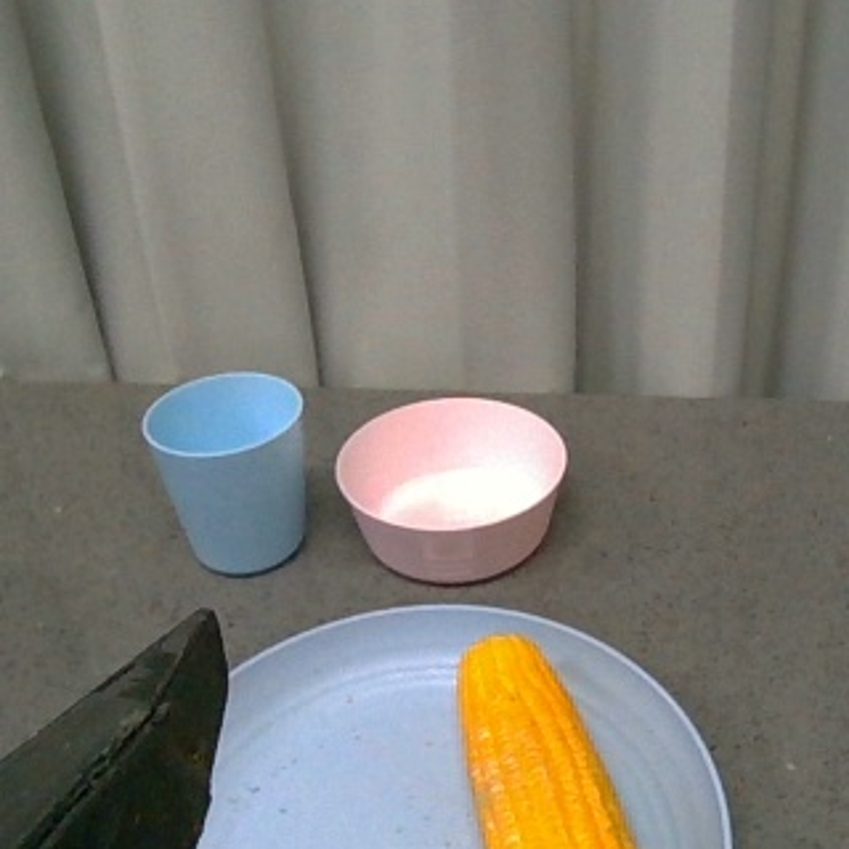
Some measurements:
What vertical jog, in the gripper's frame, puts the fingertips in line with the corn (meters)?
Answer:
Should be 0.230 metres down.
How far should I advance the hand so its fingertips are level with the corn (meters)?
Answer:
Roughly 0.158 metres.
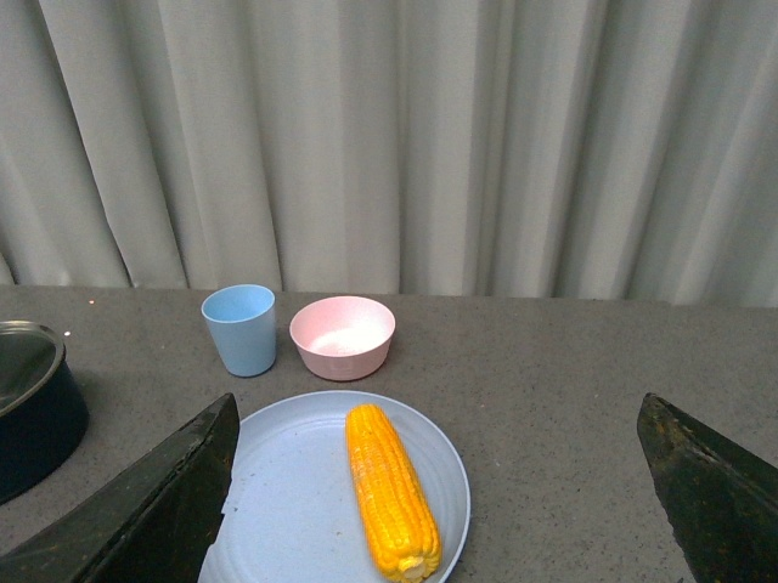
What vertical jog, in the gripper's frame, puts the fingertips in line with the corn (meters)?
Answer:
Should be 0.233 metres down.
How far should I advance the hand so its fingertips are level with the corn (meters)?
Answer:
Roughly 0.160 metres.
